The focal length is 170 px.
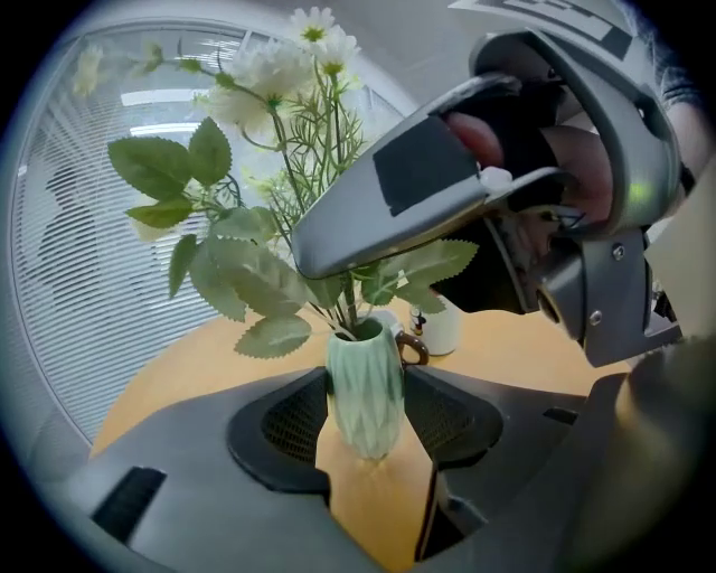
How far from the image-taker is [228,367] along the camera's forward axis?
230 mm

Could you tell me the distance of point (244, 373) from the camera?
0.722 ft

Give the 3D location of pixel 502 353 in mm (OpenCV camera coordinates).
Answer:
(222, 106, 212)

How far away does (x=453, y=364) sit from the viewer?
217 millimetres

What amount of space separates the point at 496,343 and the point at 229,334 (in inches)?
22.25

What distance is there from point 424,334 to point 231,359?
342mm

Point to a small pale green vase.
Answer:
[363, 392]

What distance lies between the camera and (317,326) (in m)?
0.372

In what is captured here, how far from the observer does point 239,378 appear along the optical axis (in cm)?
20.8

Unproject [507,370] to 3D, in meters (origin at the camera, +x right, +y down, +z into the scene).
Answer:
(0.201, 0.119, 0.178)

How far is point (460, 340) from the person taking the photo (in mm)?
265

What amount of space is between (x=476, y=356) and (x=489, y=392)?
0.730ft

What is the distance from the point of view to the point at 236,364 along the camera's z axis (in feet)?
0.788

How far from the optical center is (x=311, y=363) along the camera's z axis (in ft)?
0.822

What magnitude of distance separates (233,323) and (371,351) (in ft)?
1.614
